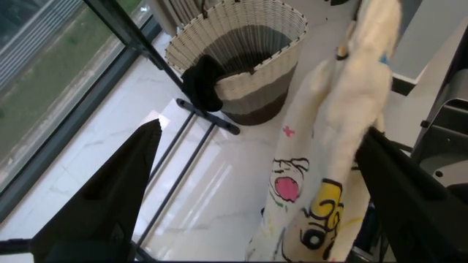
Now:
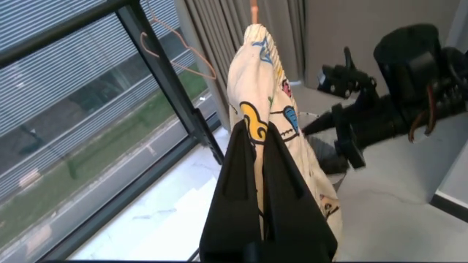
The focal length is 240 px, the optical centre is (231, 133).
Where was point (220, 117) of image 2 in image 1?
[159, 21]
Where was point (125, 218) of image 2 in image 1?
[76, 147]
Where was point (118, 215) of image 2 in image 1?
[68, 146]
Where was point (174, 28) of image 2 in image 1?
out of view
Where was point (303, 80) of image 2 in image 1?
out of view
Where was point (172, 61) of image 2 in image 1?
out of view
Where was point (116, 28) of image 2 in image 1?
out of view
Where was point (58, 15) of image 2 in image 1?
out of view
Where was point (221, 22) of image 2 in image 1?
out of view
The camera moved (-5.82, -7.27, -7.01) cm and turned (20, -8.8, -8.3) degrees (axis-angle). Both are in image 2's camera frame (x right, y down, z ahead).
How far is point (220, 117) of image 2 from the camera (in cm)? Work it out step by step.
Same point in image 1: (159, 21)
Lens distortion: small
With the camera's turn undone = (159, 21) rotated by (-20, 8.8, 8.3) degrees = (212, 108)
Parallax in y = 108 − 117 = -9 px, too small to triangulate
Estimated depth ≈ 168.5 cm
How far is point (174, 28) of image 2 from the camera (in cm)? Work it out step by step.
Same point in image 1: out of view, so can't triangulate
Estimated depth ≈ 138.4 cm
